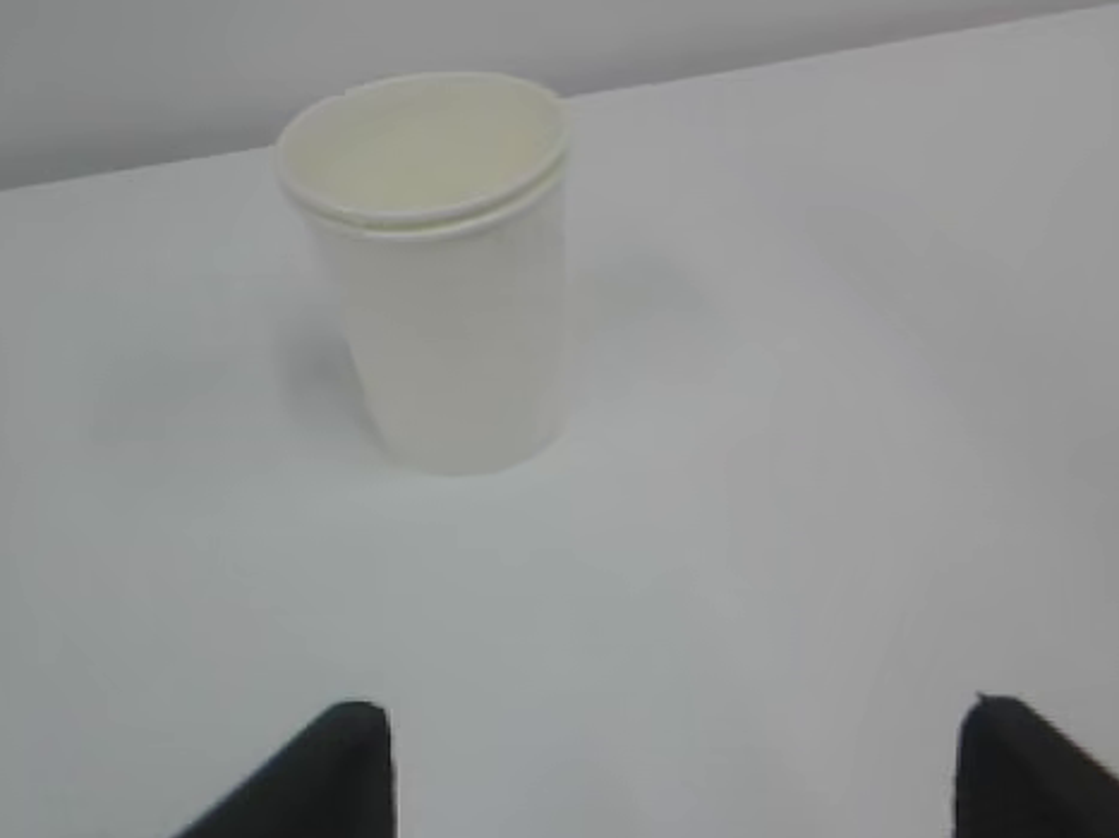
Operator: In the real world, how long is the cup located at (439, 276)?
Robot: Roughly 4.0 inches.
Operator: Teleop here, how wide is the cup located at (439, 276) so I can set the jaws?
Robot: About 2.3 inches, judging by the image.
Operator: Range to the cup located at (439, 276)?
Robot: Looks like 10.6 inches.
